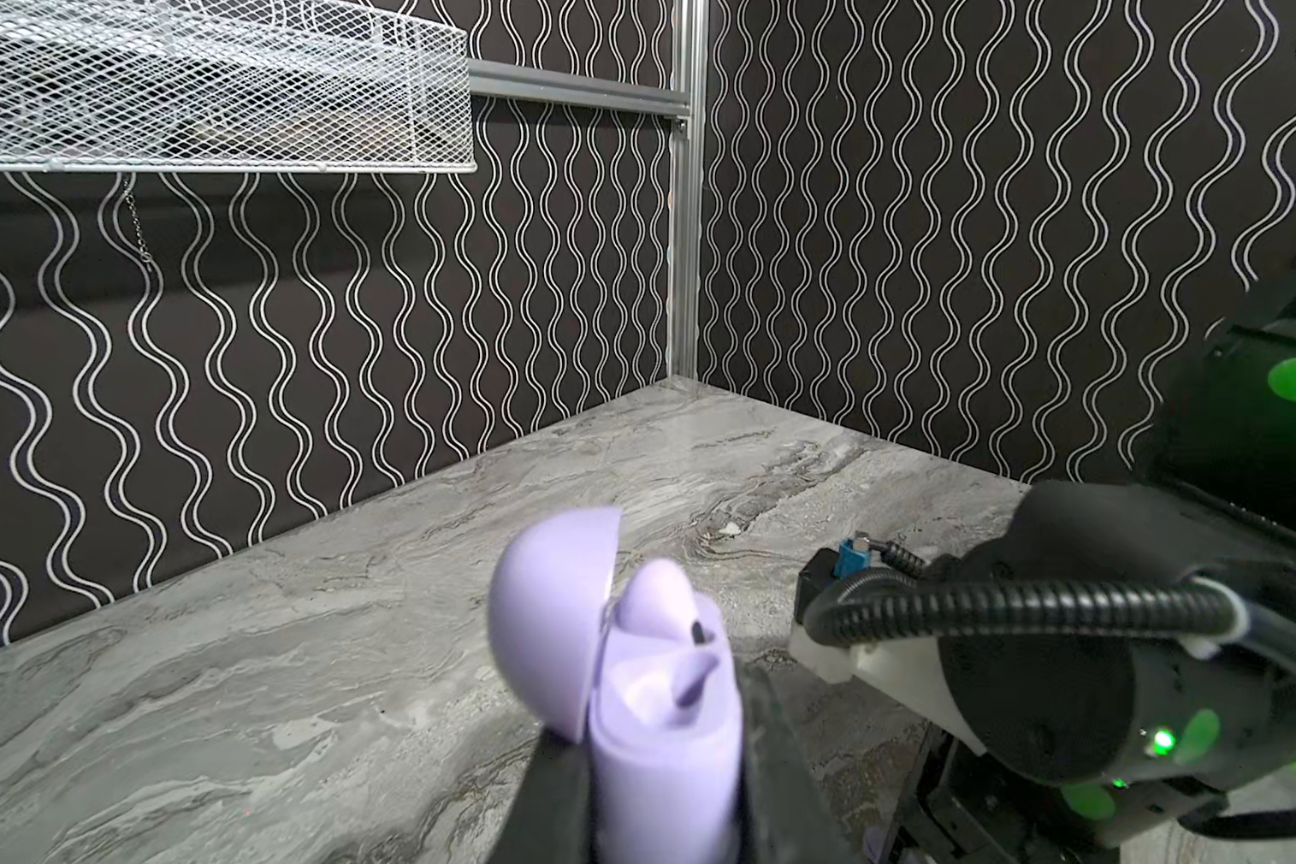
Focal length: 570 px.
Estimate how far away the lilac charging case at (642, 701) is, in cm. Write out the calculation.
Actual size: about 2.2 cm
Edges: (568, 739), (731, 657)
Size in pixels = sqrt((731 - 568)^2 + (739 - 657)^2) = 182 px
Distance from the camera = focal length * actual size / size in pixels = 570 * 2.2 / 182 = 6.9 cm
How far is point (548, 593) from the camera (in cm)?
7.1
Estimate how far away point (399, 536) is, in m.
0.535
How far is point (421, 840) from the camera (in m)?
0.300
